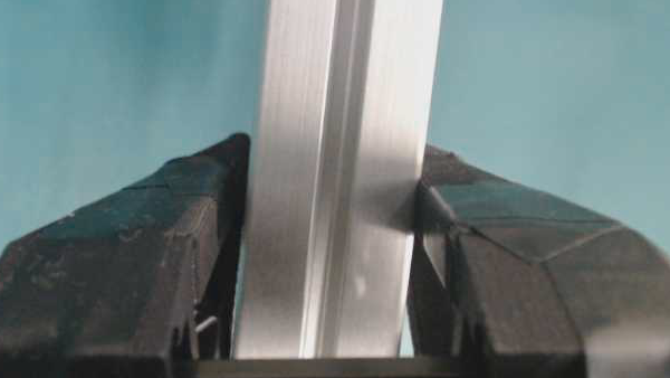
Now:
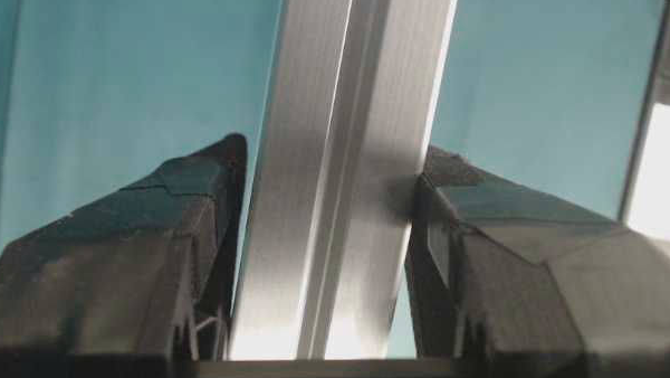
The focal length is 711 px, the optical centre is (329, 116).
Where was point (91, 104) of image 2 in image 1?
out of view
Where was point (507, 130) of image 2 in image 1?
[608, 201]
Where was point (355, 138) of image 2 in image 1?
moved
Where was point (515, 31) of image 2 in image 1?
[631, 52]
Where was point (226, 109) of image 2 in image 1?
[175, 150]
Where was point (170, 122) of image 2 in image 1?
[82, 168]
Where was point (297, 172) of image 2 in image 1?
moved
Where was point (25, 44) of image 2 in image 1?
out of view
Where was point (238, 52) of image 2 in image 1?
[200, 59]
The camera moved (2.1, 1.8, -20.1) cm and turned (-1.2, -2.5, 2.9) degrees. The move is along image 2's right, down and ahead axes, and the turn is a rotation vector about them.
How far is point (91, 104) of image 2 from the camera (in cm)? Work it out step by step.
Same point in image 1: out of view, so can't triangulate
Depth ≈ 52.3 cm
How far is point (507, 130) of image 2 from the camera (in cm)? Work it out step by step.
Same point in image 1: (608, 201)
Lens distortion: small
Without the rotation = (608, 201) rotated by (1.2, 2.5, -2.9) degrees = (647, 172)
Disparity in x = 647 - 507 = 140 px
Pixels from centre = 647 - 329 = 318 px
Depth = (focal length · move right - pixels from centre · move ahead) / disparity = (711 · 2.1 - 318 · (-20.1)) / 140 = (1493.1 - (-6391.8)) / 140 = 7884.9 / 140 = 56.3 cm
